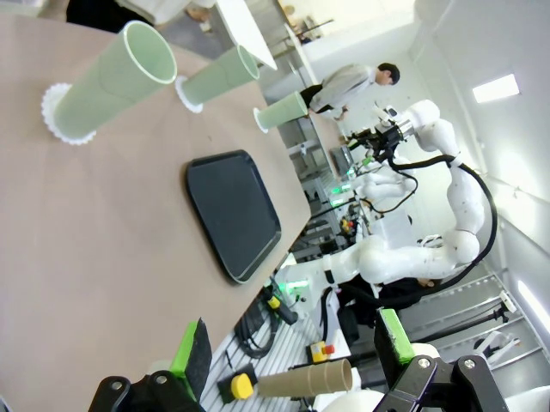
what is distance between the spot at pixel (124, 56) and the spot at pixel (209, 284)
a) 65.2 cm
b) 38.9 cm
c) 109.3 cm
b) 38.9 cm

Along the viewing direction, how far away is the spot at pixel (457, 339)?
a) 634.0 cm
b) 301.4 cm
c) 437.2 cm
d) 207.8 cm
b) 301.4 cm

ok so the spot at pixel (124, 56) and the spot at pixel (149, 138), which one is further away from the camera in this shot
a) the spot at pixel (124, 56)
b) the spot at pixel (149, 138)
b) the spot at pixel (149, 138)

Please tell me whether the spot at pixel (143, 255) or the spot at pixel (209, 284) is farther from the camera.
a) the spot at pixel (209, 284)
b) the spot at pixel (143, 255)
a) the spot at pixel (209, 284)

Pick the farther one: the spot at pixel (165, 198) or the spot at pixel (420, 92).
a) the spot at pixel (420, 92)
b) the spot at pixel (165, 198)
a) the spot at pixel (420, 92)

